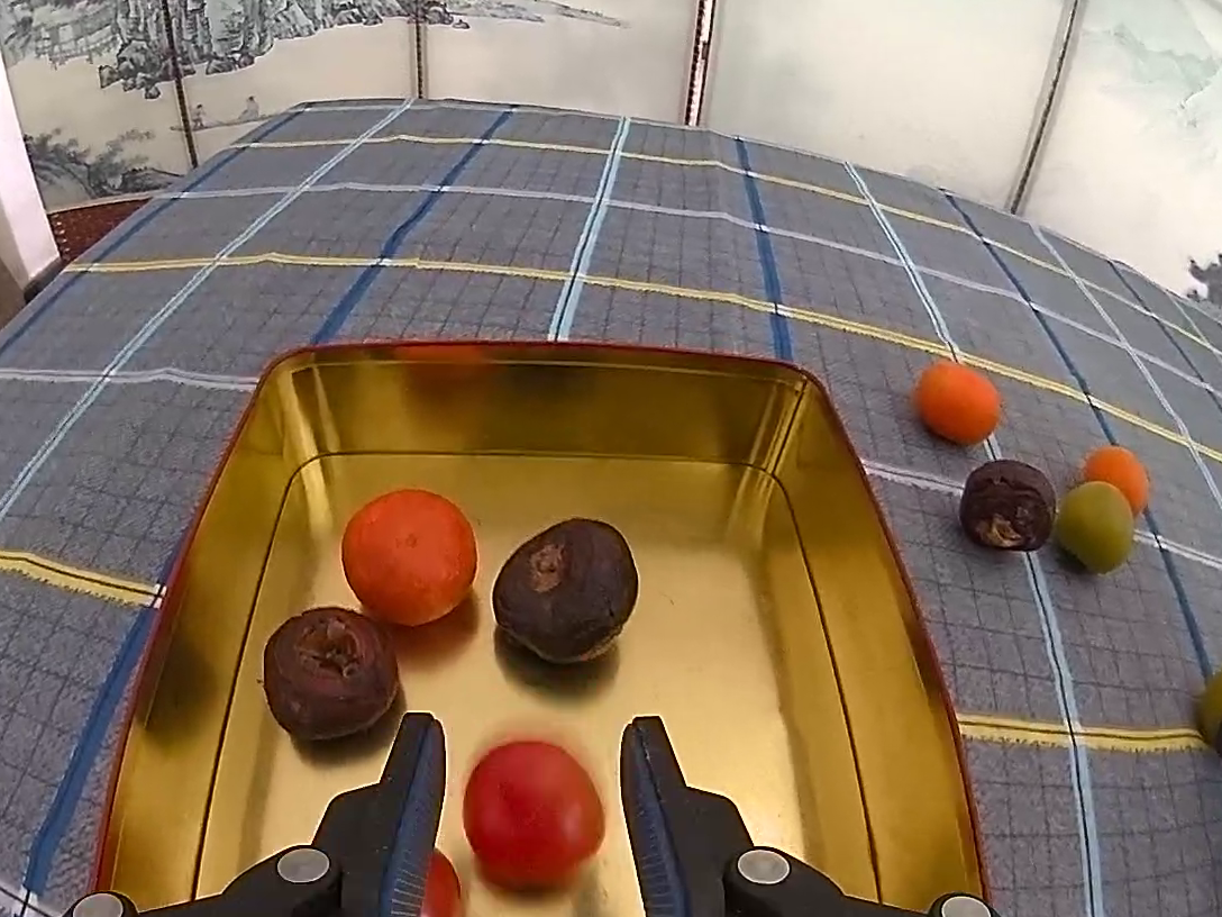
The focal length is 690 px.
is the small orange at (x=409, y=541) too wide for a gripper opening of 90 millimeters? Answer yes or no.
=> No
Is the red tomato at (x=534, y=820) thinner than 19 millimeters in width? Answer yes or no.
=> No
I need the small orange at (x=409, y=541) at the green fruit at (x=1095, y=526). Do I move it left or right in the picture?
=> Right
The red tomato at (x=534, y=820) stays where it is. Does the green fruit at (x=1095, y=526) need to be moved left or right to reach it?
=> Left
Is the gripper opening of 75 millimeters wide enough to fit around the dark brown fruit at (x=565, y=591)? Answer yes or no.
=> Yes
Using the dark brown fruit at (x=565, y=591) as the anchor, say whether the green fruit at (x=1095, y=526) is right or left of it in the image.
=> Right
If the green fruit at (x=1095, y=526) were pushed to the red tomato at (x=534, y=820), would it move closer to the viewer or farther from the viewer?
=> Closer
